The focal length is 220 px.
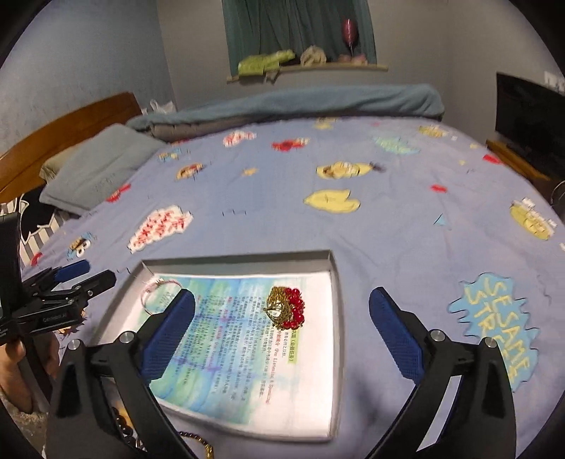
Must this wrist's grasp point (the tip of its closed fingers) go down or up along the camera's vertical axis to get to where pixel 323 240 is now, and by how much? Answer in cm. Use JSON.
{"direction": "up", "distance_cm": 2.4}

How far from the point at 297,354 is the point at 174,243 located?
0.984ft

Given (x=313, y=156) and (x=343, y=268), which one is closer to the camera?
(x=343, y=268)

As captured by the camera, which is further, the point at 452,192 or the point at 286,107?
the point at 286,107

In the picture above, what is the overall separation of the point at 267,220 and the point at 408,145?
1.681ft

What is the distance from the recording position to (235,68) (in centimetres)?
170.9

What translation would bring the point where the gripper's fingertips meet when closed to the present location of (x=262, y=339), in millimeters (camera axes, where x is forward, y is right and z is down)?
(74, -18, 74)

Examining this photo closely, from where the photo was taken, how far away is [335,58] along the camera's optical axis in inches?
71.46

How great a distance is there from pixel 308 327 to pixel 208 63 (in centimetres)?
248.4

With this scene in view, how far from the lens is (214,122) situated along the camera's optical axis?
3.332ft

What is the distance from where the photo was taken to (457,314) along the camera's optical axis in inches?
6.47

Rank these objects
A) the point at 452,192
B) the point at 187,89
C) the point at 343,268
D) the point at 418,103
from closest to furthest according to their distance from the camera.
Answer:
the point at 343,268 → the point at 452,192 → the point at 418,103 → the point at 187,89

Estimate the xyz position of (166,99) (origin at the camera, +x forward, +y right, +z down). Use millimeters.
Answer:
(1737, -1184, -1385)

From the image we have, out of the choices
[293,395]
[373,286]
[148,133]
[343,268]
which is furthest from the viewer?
[148,133]

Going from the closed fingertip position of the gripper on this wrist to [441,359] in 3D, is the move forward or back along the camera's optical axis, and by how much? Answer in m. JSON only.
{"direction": "back", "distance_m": 0.080}

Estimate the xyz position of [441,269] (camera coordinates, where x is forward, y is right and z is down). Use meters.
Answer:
(0.215, 0.205, 0.048)

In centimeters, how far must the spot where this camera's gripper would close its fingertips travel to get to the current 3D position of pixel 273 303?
11.6

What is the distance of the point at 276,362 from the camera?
0.590ft

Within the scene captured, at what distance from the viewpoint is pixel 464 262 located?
0.687 feet

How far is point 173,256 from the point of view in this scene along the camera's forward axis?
34.4cm

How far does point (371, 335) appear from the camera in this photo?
0.182 metres

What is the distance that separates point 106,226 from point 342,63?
7.585 feet

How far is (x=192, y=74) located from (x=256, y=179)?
2174 millimetres

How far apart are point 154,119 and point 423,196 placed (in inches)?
56.48

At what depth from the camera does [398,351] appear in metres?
0.071

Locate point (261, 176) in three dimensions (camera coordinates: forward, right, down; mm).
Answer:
(523, -44, -137)

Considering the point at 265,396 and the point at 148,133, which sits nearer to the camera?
the point at 265,396
